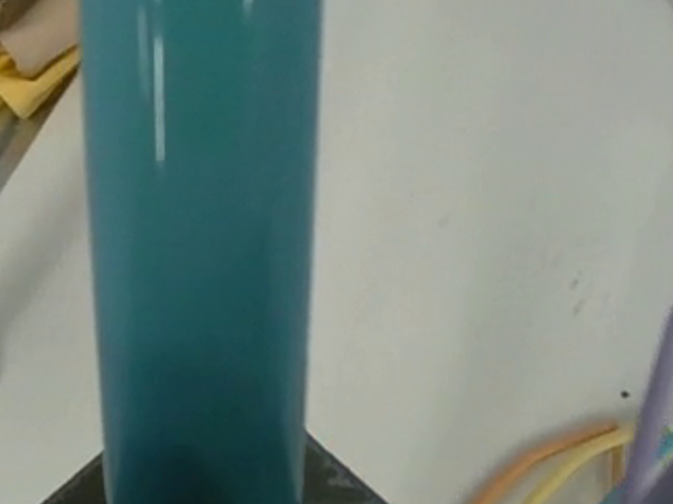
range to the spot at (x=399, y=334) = 0.506 m
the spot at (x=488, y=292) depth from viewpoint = 0.519 m
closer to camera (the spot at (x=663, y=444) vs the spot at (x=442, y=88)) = the spot at (x=663, y=444)
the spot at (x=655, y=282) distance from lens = 0.529 m
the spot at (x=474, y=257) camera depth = 0.527 m
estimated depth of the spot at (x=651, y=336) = 0.516 m
